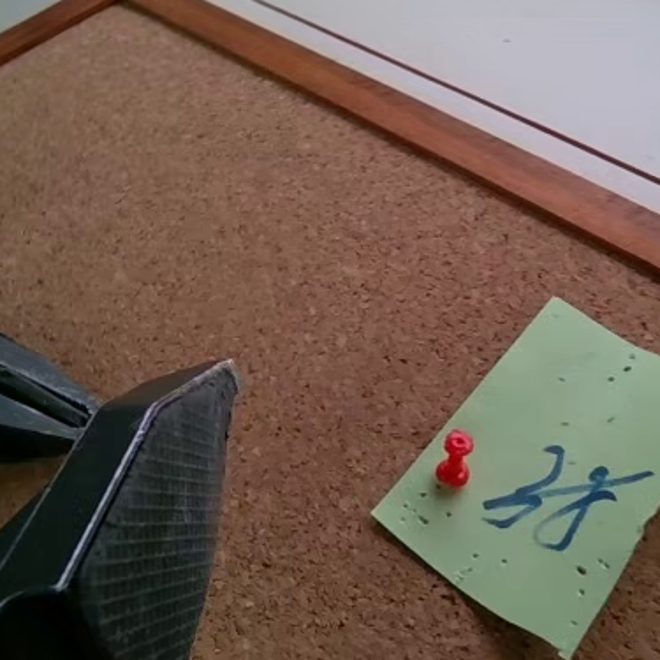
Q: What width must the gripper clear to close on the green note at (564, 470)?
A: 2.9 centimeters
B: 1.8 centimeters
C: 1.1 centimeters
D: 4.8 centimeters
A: D
